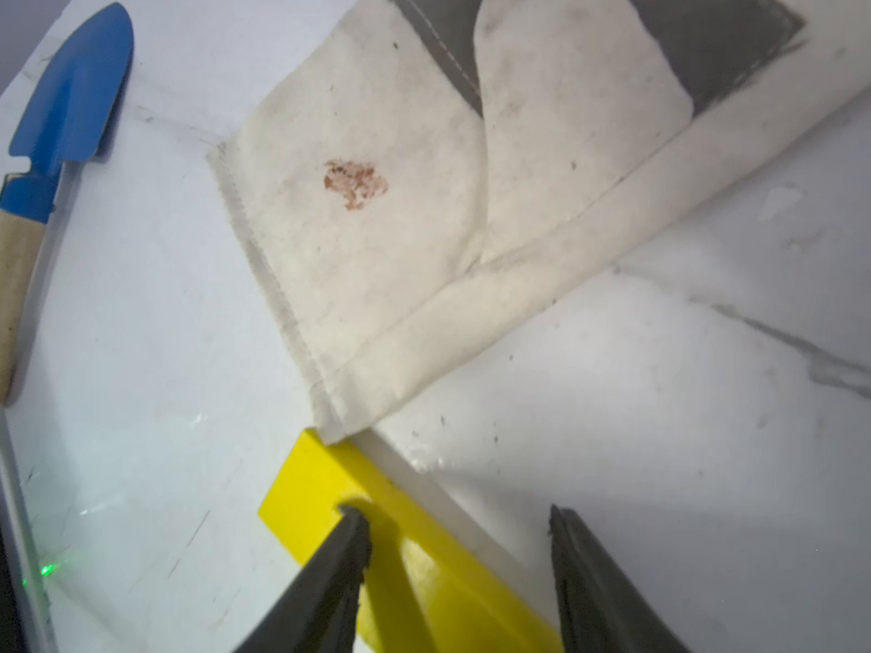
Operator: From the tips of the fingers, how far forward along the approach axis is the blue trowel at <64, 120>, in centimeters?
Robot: About 15.3 cm, forward only.
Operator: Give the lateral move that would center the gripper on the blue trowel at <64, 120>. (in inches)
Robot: That's 8.2 in to the left.
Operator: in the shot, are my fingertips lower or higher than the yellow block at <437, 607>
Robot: In the shot, the fingertips appear higher than the yellow block at <437, 607>.
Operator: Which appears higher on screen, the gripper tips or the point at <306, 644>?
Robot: In the photo, the gripper tips appear higher than the point at <306, 644>.
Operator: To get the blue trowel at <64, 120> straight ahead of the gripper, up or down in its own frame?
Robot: Go up.
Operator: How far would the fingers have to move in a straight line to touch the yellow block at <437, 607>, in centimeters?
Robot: I'd put it at 1.6 cm.
